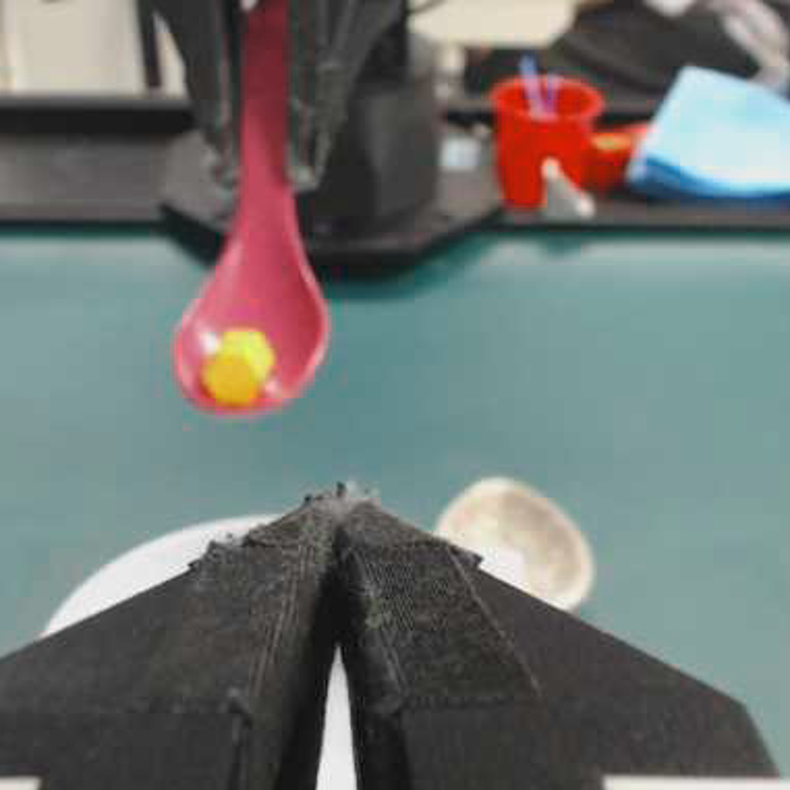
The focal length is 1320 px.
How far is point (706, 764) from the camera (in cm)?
6.2
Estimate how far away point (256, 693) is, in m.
0.068
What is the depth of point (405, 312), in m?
0.684
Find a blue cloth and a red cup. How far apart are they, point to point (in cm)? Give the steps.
Blue cloth: at (753, 142), depth ≈ 84.8 cm
Red cup: at (546, 129), depth ≈ 78.3 cm
Offset in the image plane ≈ 14.5 cm
Depth offset = 84.8 - 78.3 = 6.5 cm
Straight-line distance = √(offset in the image plane² + depth offset²) = √(14.5² + 6.5²) = 15.9 cm
